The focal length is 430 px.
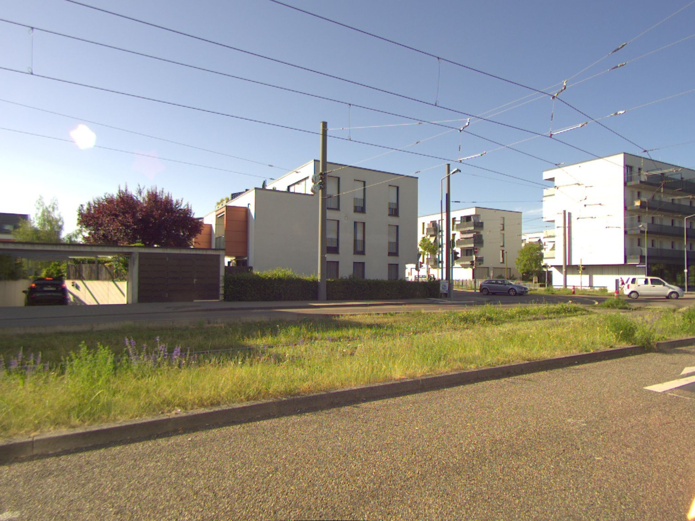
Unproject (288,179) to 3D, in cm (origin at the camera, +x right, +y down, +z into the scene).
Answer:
(-461, -595, 3272)

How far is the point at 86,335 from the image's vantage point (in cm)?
927

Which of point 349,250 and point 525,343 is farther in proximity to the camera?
point 349,250

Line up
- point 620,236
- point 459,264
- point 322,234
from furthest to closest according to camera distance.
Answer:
point 459,264
point 620,236
point 322,234

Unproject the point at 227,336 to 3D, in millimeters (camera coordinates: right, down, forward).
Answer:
(-2664, 1623, 9377)

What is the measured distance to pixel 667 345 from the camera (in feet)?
28.1

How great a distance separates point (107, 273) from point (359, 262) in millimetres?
16637

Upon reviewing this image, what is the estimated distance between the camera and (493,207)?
7868 cm

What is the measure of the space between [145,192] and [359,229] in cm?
1489

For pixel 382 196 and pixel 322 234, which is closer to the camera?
pixel 322 234

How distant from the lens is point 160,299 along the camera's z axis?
1989 cm

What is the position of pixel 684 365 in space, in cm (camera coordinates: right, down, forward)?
(524, 157, 686)

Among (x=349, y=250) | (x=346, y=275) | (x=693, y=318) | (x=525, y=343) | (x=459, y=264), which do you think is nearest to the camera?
(x=525, y=343)

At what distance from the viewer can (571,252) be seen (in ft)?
195

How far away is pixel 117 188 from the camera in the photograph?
2610 centimetres

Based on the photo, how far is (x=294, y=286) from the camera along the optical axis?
23.9 metres

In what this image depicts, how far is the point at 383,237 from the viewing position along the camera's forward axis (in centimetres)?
3247

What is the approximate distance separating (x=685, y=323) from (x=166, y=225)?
25.3 meters

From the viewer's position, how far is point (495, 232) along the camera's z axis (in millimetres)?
78894

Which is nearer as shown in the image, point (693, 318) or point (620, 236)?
point (693, 318)

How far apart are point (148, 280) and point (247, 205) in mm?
9061

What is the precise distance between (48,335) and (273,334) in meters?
4.87

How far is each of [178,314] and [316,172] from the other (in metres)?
12.8
